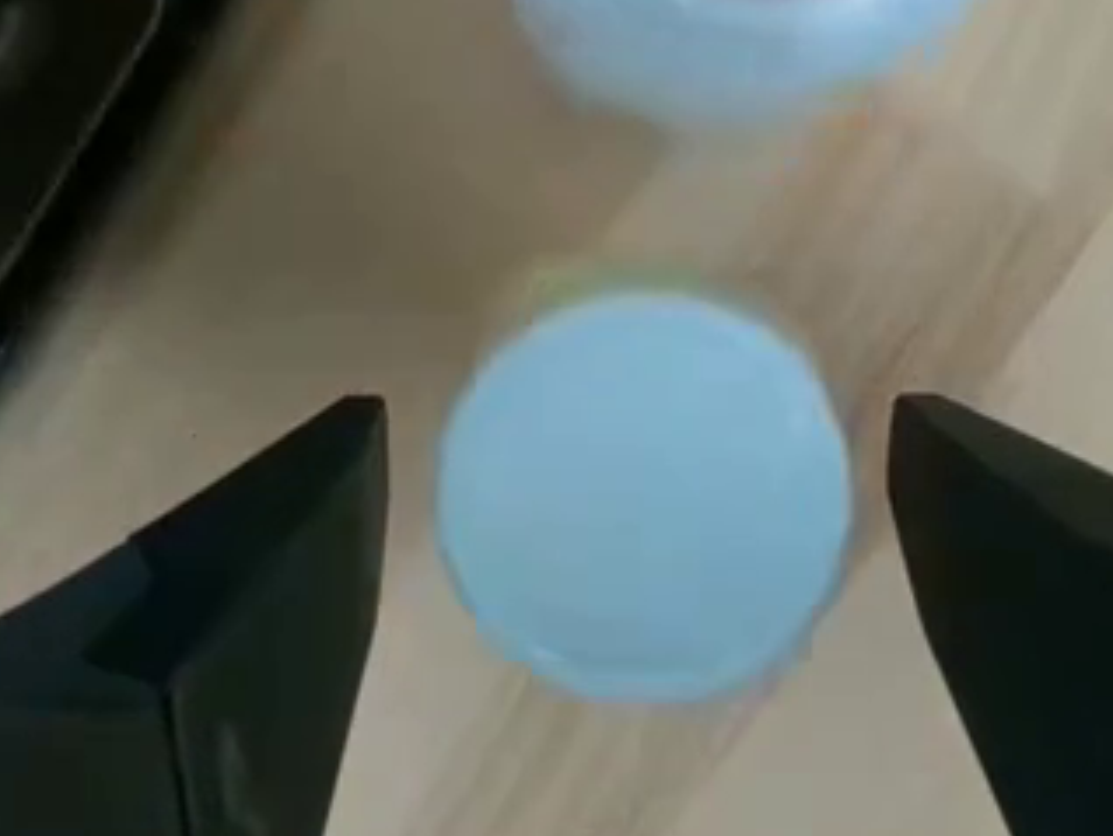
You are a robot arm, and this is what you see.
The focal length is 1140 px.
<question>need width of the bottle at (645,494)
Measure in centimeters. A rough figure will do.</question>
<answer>3 cm</answer>
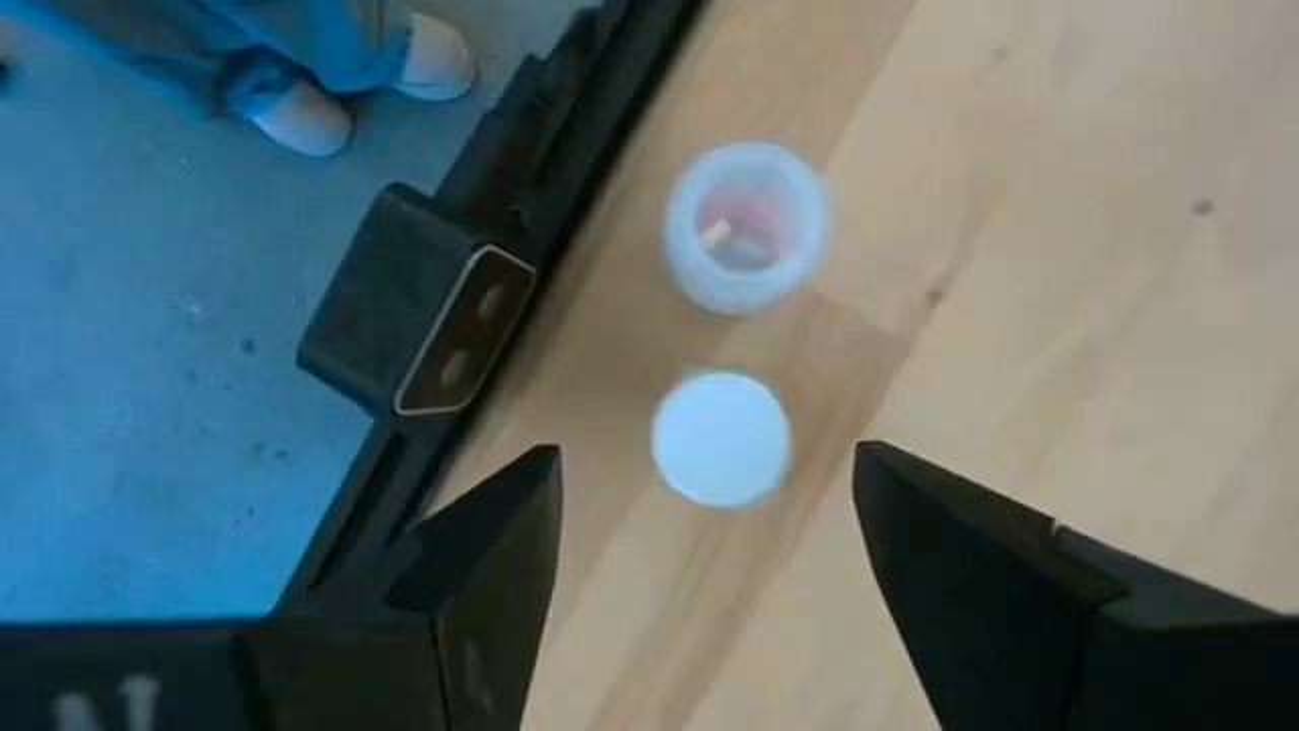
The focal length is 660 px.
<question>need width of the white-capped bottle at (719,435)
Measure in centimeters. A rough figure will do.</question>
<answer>3 cm</answer>
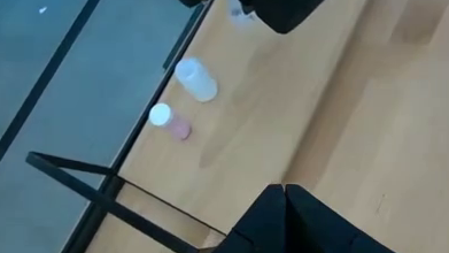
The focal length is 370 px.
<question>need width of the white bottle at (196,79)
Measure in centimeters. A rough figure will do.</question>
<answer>4 cm</answer>
